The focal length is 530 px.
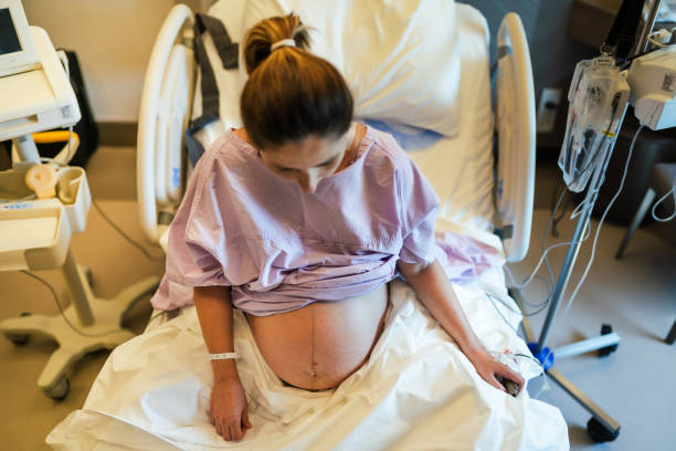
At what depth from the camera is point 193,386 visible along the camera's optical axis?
3.59 ft

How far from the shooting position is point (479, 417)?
0.98 metres

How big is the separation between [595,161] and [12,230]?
56.9 inches

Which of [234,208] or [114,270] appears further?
[114,270]

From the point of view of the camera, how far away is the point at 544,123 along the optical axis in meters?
2.65

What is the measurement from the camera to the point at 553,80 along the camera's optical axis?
2.53m

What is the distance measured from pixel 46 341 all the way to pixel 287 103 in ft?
5.05

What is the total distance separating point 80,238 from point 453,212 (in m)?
1.64

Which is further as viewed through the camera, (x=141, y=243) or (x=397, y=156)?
(x=141, y=243)

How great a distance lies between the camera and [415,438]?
1.00 m

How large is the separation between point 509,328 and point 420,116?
0.74 meters

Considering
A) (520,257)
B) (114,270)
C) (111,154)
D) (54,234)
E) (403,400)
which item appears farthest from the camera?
(111,154)

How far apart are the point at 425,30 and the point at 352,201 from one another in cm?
84

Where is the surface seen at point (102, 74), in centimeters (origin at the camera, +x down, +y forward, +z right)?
(-75, 261, -117)

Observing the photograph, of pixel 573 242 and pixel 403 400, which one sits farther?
pixel 573 242

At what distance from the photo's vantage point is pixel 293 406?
1106mm

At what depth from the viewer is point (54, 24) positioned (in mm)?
2451

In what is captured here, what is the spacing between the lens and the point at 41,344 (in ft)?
6.06

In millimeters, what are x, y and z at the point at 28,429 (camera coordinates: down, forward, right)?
(610, 1573, -927)

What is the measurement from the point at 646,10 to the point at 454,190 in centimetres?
69

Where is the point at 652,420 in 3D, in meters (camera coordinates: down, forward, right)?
(0.61, 1.65, 0.99)

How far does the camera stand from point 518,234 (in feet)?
4.95

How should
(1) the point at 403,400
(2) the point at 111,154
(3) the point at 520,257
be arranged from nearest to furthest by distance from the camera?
(1) the point at 403,400
(3) the point at 520,257
(2) the point at 111,154
